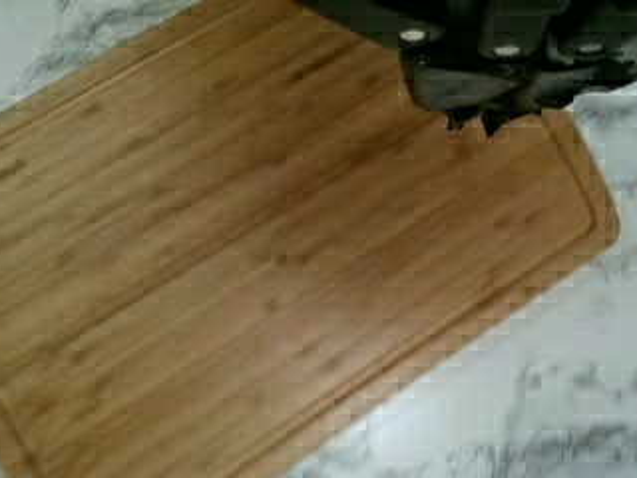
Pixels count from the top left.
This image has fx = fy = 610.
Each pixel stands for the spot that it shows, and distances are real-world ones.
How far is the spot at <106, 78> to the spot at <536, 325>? My estimate is 0.336 metres.
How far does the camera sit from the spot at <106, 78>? About 0.434 metres from the camera.
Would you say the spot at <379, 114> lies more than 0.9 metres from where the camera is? No.
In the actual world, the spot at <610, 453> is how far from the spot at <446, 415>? Roughly 0.107 metres in a straight line.
